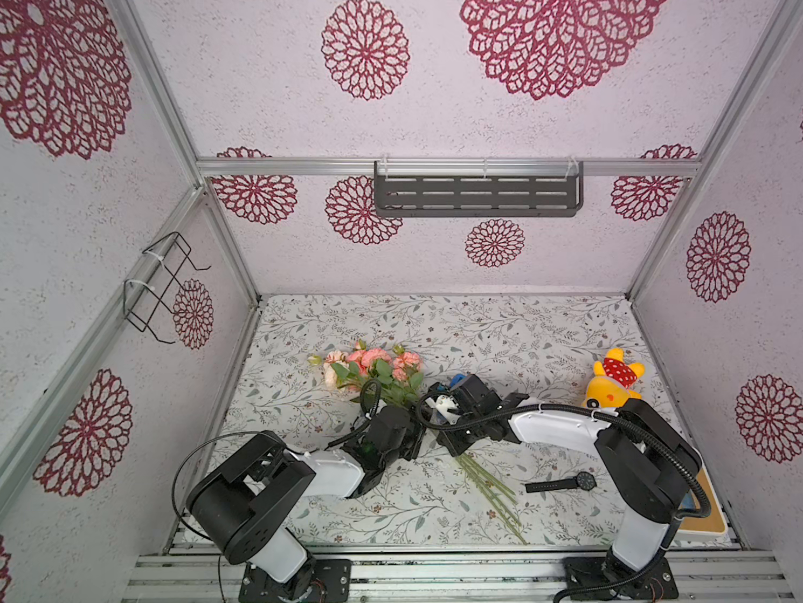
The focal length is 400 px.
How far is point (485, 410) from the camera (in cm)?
73.5
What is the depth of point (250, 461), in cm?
48.6
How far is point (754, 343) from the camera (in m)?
0.835
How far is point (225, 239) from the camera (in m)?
1.080
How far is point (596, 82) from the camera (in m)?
0.830
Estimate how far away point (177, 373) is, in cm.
91.8
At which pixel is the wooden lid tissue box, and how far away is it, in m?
(712, 527), 0.762 m
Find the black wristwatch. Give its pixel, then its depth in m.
(585, 480), 0.872 m
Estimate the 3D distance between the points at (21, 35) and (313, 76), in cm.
43.5
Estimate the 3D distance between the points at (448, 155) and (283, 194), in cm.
42.6
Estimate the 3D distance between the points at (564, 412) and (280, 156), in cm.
84.2
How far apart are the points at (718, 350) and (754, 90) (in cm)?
54.6
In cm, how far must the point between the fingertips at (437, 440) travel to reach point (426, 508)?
14.3
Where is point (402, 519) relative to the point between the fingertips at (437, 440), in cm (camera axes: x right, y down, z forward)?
-7.4, 14.2, -7.7
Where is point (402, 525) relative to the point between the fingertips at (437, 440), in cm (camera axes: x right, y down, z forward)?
-7.3, 14.9, -8.9
